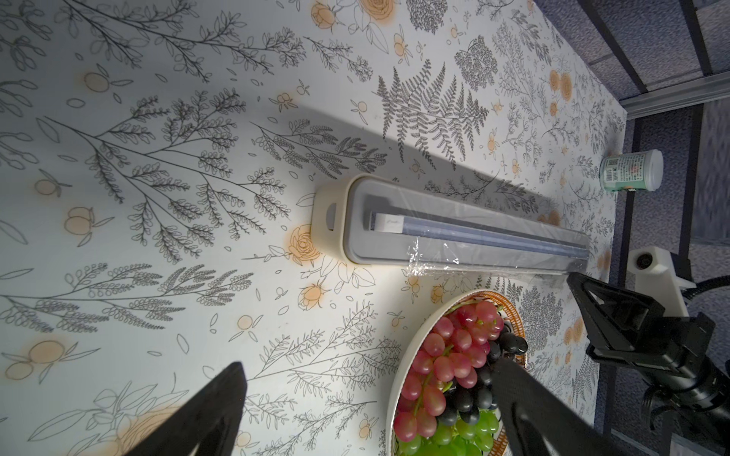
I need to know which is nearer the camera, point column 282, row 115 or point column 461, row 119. Point column 282, row 115.
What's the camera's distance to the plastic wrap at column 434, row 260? 178 mm.
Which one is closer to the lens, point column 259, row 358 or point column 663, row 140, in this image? Point column 259, row 358.
